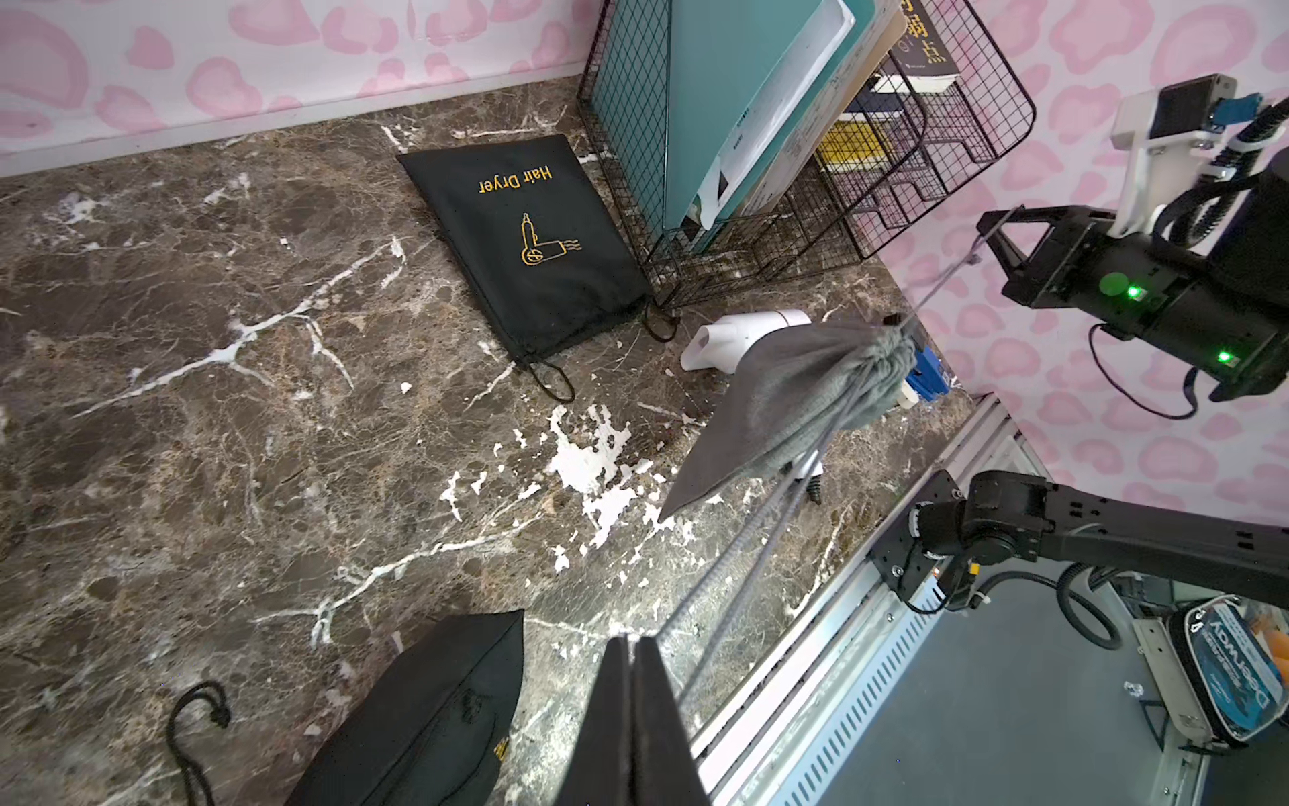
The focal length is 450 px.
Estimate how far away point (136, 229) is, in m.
0.39
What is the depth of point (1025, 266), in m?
0.37
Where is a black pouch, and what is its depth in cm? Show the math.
Position in the image: (544, 256)
Edges: (481, 145), (587, 338)
Span in pixels = √((587 − 481)² + (338 − 145)²) = 220 px
Physical span ≈ 23.5 cm
Distance from the camera = focal length × physical span / span in pixels = 450 × 23.5 / 220 = 48.1 cm
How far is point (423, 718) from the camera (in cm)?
29.4
